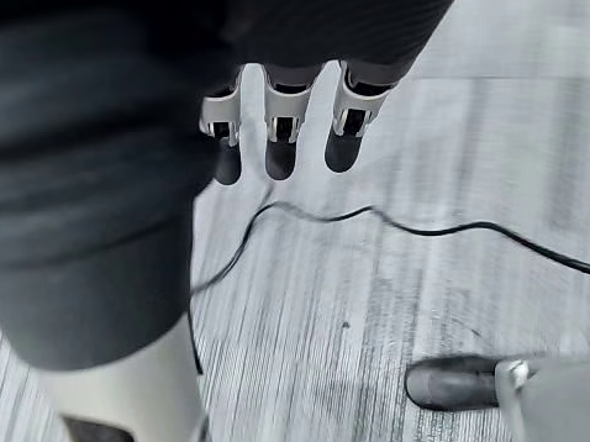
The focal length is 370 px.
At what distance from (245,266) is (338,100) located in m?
0.48

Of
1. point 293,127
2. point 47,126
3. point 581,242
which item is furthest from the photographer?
point 581,242

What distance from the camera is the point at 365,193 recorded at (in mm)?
575

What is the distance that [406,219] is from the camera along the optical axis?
0.56m

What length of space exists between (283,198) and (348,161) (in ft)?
1.43

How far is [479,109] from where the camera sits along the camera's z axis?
557 millimetres

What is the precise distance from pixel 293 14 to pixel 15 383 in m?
0.92

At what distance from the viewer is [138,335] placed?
0.07 m

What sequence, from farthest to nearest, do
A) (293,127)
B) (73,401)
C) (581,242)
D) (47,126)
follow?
(581,242), (293,127), (73,401), (47,126)

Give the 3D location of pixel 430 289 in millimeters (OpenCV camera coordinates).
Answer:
(183, 94, 541)

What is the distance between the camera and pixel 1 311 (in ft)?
0.18

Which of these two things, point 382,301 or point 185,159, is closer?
point 185,159

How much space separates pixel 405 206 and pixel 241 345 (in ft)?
1.05

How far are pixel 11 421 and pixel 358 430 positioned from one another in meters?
0.67

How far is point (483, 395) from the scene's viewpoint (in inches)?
19.89

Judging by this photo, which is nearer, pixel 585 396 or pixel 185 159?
pixel 185 159

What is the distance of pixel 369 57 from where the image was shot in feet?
0.28

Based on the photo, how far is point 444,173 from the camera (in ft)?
1.82

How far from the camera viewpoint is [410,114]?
57.8 cm

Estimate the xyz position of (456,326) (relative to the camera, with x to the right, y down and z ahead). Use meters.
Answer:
(0.212, 0.140, 0.530)

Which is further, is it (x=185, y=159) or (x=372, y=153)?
(x=372, y=153)

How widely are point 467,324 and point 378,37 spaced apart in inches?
20.60

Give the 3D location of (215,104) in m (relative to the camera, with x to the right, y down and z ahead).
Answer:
(-0.029, -0.043, 0.135)
